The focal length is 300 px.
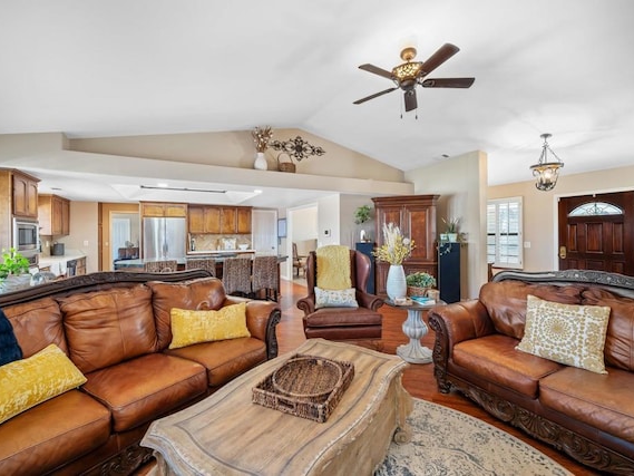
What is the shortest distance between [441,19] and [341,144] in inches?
128

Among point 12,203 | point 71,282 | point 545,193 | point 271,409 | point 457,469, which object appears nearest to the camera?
point 271,409

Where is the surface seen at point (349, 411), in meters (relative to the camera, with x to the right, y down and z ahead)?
(0.15, 0.80, 1.37)

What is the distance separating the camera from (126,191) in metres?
5.38

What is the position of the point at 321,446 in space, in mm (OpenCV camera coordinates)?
(16, 808, 1148)

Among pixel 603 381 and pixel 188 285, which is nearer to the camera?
pixel 603 381

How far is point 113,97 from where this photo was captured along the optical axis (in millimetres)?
2861

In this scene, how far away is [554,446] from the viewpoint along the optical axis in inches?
69.9

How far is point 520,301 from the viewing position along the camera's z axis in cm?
245

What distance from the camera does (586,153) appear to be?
482 cm

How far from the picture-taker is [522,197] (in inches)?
260

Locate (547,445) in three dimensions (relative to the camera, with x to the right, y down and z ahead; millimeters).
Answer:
(1445, 1300, 1861)

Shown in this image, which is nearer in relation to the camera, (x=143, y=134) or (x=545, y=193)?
(x=143, y=134)

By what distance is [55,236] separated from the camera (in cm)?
662

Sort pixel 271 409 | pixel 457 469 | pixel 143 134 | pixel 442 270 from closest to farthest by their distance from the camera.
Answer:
1. pixel 271 409
2. pixel 457 469
3. pixel 143 134
4. pixel 442 270

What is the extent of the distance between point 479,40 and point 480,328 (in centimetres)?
263

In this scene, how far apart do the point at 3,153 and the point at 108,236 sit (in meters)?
4.55

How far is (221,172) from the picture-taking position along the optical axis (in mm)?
4606

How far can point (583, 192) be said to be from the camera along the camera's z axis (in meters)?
5.72

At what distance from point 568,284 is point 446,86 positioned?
1934mm

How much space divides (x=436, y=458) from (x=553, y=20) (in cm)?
340

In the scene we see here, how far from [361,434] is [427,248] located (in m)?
4.60
